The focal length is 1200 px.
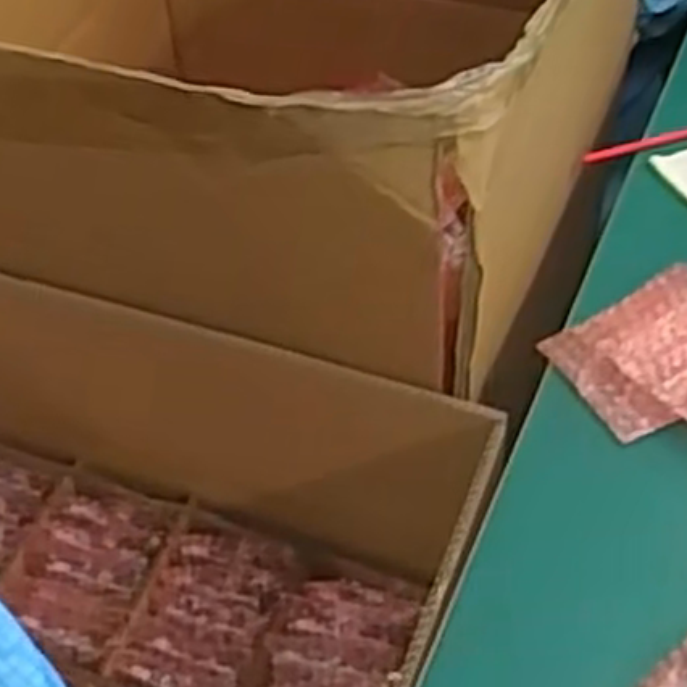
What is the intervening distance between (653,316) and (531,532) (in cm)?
17.9

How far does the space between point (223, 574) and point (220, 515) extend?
0.181 ft

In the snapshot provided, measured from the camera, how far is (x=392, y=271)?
768 millimetres

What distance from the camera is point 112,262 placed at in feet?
2.88

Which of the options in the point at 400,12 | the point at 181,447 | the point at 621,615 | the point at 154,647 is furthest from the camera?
the point at 400,12

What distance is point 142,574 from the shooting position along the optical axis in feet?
3.27

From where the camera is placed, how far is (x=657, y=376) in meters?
0.80

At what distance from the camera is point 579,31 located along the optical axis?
861mm

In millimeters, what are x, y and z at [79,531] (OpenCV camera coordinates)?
(-230, 164, 1027)

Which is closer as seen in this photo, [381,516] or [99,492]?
[381,516]

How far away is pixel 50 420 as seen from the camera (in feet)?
3.50

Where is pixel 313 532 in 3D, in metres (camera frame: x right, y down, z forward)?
(-0.025, 0.159, 1.000)

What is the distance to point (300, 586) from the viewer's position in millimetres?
982

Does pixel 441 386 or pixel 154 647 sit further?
pixel 154 647

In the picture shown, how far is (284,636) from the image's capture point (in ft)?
3.13

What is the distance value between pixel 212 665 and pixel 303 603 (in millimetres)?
89

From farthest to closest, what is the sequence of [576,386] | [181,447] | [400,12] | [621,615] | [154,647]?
[400,12], [181,447], [154,647], [576,386], [621,615]

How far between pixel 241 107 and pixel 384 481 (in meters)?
0.35

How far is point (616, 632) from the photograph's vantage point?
0.71 meters

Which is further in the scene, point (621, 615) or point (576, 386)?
point (576, 386)

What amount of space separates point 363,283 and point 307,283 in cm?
4.5

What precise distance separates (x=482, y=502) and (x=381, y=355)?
0.14m

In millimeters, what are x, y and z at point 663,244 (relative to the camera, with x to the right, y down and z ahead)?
(244, -75, 932)
